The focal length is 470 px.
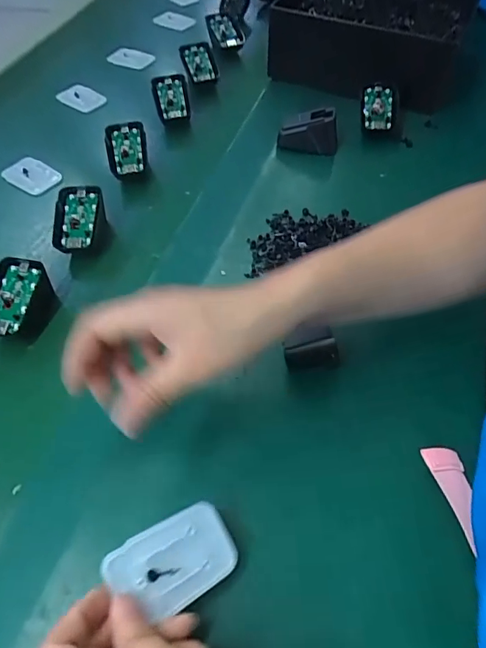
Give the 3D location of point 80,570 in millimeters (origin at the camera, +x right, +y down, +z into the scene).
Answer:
(-102, 154, 292)

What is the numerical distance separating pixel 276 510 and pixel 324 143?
0.399 m

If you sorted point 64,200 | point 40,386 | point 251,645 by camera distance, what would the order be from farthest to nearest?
point 64,200
point 40,386
point 251,645

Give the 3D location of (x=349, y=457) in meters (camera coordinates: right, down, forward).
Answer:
(0.079, 0.098, 0.344)

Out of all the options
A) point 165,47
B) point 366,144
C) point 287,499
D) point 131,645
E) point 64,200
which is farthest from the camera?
point 165,47

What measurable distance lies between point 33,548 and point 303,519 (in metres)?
0.179

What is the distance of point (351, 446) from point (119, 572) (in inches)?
7.10

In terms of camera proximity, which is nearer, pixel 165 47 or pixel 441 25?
pixel 441 25

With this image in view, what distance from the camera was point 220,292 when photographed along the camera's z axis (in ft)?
0.931

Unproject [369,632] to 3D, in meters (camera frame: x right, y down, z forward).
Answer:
(0.076, 0.184, 0.278)

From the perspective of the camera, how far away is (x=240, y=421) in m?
0.348

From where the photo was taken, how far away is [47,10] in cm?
85.4

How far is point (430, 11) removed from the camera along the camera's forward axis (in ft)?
1.952

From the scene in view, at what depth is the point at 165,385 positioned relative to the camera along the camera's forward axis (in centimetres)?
26.8

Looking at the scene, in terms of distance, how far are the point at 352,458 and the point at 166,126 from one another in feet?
1.466

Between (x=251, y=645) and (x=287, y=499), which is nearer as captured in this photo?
(x=251, y=645)

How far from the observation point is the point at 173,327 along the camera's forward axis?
10.58 inches

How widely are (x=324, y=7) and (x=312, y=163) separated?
0.773ft

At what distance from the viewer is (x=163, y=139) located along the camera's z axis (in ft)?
1.894

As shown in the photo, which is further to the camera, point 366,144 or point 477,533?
point 366,144

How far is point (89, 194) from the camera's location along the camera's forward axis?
1.515 feet

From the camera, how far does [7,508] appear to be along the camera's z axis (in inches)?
12.67

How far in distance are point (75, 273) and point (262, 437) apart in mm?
245
